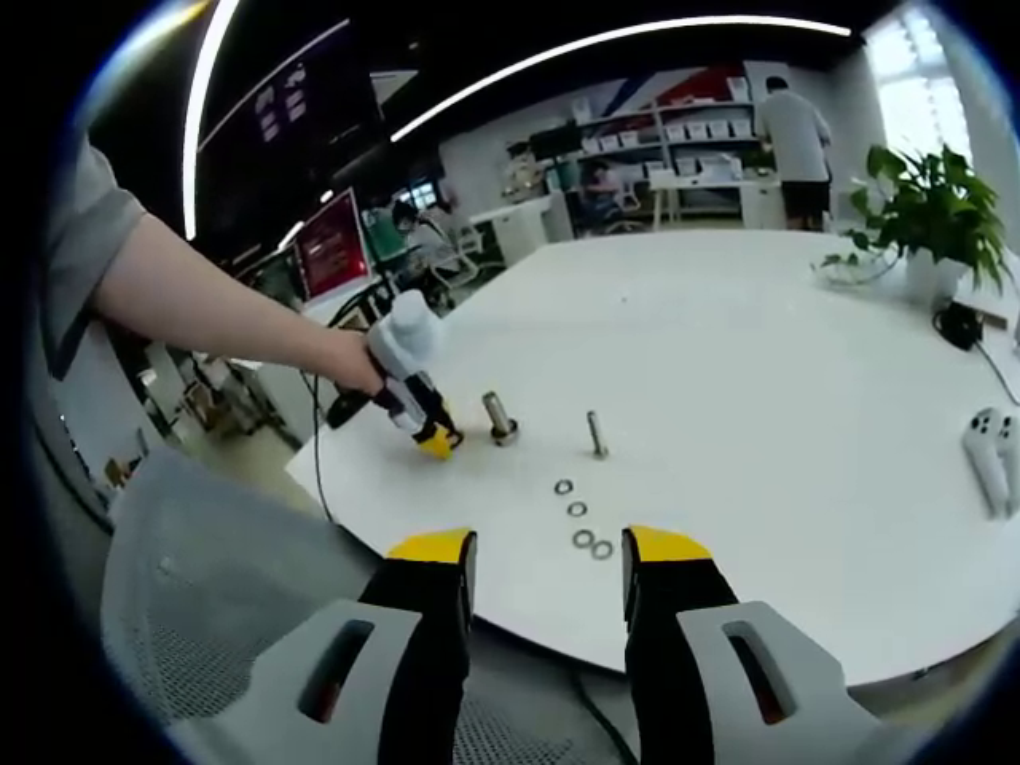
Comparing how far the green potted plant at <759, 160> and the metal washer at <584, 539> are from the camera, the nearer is the metal washer.
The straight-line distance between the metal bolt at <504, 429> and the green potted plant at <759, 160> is 339.1 cm.
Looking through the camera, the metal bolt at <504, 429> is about 39.1 cm away.
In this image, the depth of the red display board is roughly 72.1 cm.
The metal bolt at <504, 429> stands 6.2 cm high.
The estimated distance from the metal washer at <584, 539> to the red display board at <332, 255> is 86.6 cm.
